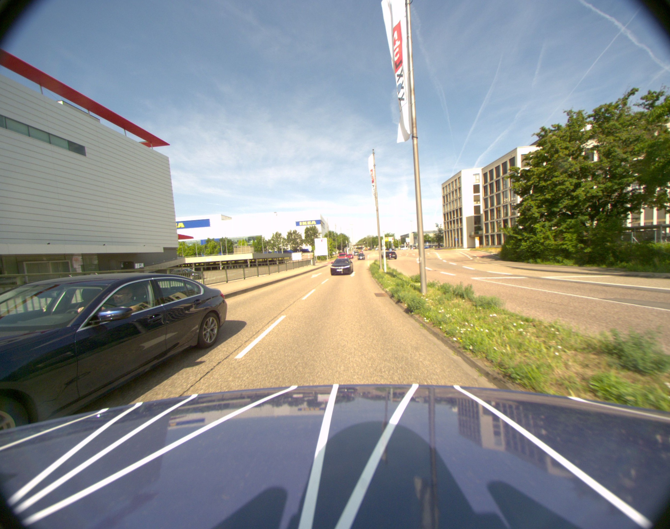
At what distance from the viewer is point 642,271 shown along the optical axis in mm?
14212

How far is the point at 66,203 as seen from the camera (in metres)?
35.0

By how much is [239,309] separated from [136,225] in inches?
2066

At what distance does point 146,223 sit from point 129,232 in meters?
4.43

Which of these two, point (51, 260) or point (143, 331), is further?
point (51, 260)

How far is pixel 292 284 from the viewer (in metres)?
17.1

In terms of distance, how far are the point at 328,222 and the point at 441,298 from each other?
55550 millimetres

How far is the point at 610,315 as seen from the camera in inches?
215

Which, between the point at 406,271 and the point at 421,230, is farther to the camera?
the point at 406,271

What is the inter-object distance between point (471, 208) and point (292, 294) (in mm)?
85896

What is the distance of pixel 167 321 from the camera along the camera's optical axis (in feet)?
11.1

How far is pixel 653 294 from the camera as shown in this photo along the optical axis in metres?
7.59

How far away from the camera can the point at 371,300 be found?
957cm

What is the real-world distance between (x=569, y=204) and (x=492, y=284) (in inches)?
640

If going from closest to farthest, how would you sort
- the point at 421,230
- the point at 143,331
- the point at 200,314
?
the point at 143,331
the point at 200,314
the point at 421,230

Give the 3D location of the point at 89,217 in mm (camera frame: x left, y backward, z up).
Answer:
(39782, -37933, 7963)

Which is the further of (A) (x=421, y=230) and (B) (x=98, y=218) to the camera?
(B) (x=98, y=218)

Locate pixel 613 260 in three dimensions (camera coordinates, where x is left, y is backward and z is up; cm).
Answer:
(-2117, -1798, 51)

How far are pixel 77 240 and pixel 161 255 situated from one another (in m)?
16.4

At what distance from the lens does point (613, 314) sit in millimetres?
5572

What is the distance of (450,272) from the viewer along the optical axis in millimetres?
19553

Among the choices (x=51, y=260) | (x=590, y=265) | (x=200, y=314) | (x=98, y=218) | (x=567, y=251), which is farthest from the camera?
(x=98, y=218)

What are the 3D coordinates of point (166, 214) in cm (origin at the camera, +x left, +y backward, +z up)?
(3867, -5370, 1197)
